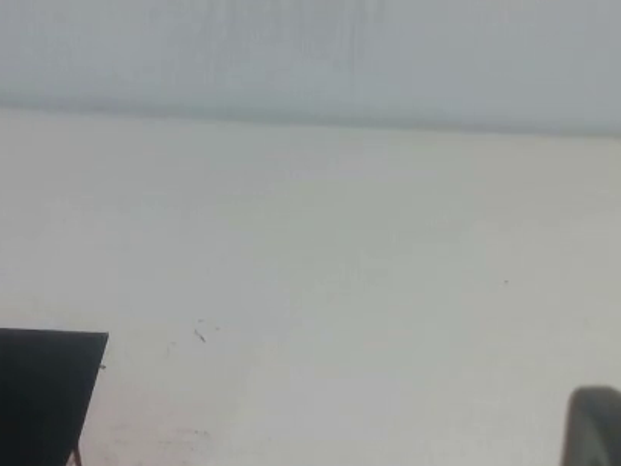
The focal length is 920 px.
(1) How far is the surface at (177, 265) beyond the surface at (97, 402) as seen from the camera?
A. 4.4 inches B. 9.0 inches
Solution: A
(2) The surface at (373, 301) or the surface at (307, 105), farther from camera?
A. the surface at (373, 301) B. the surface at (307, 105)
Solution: B
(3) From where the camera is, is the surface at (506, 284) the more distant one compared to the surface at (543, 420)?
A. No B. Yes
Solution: B
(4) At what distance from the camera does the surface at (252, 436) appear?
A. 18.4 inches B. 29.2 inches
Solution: A
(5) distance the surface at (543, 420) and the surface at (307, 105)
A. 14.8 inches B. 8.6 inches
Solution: A
